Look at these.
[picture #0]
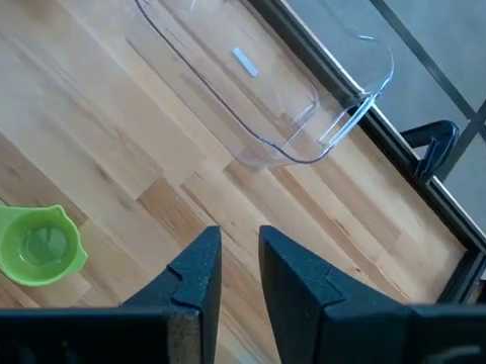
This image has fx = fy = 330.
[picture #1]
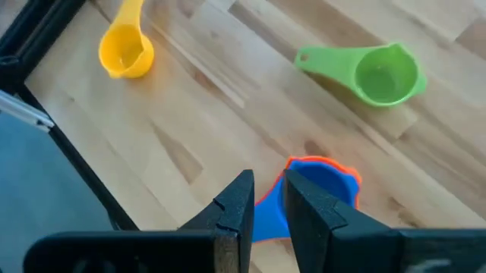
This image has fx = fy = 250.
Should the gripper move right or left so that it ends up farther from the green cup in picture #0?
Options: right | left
right
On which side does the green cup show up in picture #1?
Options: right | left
right
